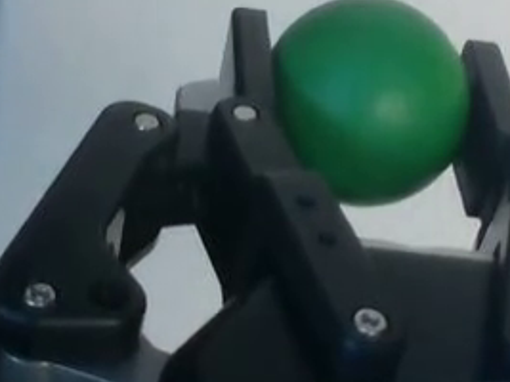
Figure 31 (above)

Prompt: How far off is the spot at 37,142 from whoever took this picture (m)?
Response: Roughly 0.528 metres.

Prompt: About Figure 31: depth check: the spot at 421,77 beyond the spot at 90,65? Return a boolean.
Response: False

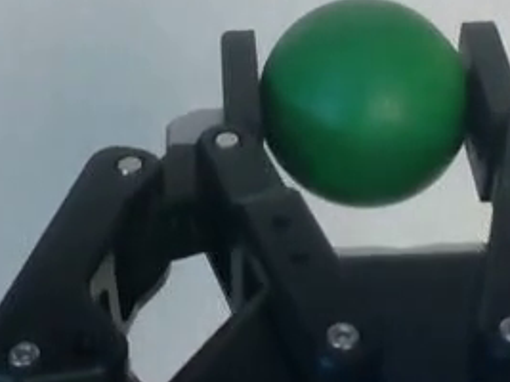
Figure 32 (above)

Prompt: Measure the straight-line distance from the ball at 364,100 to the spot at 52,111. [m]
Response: Roughly 0.288 metres.

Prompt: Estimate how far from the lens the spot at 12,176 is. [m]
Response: Roughly 0.498 metres.

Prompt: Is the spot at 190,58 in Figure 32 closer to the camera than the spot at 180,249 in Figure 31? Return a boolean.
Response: True

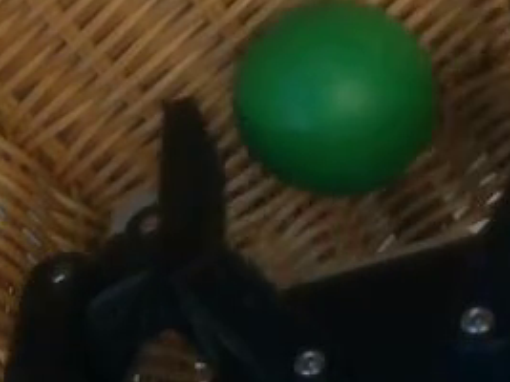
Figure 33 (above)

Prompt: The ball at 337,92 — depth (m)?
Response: Roughly 0.235 metres.

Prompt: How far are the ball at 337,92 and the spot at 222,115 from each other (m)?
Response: Roughly 0.052 metres.

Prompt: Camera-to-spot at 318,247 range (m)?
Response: Roughly 0.289 metres.

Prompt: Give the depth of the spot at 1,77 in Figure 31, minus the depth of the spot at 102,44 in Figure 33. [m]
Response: 0.241 metres.

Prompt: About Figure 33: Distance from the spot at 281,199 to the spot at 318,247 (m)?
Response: Roughly 0.015 metres.

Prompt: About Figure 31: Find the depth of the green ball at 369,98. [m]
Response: Roughly 0.211 metres.

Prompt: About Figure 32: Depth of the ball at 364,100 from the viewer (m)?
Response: Roughly 0.210 metres.

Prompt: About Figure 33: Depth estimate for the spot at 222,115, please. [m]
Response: Roughly 0.281 metres.

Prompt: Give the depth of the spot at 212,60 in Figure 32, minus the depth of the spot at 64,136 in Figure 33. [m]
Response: 0.173 metres.

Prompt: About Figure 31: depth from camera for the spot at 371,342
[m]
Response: Roughly 0.139 metres.

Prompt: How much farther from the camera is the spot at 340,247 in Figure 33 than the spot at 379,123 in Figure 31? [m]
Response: 0.074 metres.

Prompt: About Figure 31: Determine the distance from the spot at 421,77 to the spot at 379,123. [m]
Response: Roughly 0.012 metres.

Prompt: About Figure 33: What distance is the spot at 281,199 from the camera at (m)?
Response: Roughly 0.291 metres.

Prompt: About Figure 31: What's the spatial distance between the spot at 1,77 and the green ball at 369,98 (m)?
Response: Roughly 0.331 metres.

